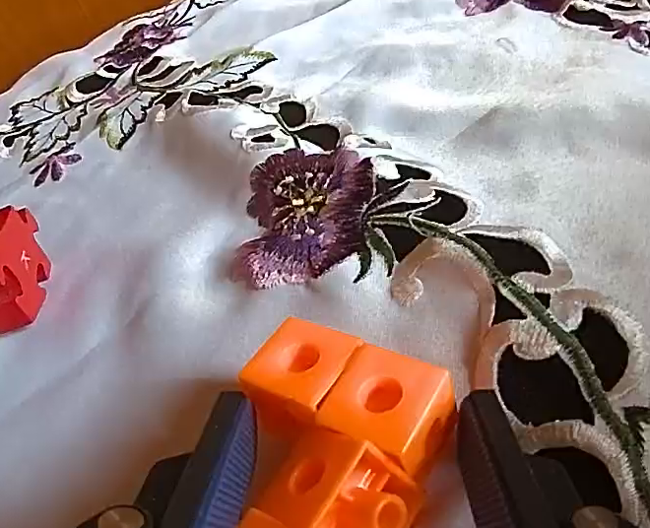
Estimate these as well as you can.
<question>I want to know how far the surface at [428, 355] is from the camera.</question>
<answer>0.140 metres.</answer>
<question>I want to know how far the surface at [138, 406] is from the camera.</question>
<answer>0.153 metres.</answer>
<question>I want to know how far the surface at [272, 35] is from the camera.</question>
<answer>0.304 metres.</answer>
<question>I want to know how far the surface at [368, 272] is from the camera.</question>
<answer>0.164 metres.</answer>
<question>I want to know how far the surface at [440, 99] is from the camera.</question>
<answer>0.224 metres.</answer>
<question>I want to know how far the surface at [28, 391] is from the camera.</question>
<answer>0.167 metres.</answer>
